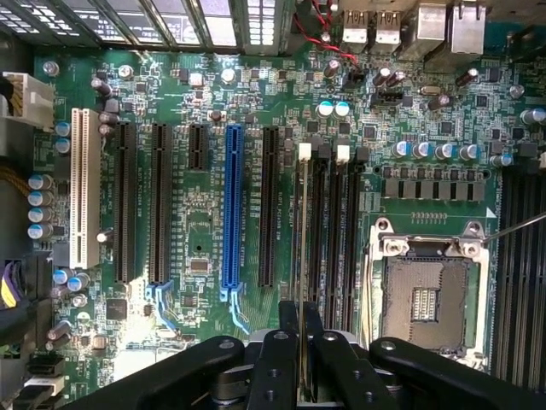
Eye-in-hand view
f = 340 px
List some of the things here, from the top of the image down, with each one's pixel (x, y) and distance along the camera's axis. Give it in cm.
white power connector: [31, 102], 16.9 cm
green motherboard: [429, 142], 19.7 cm

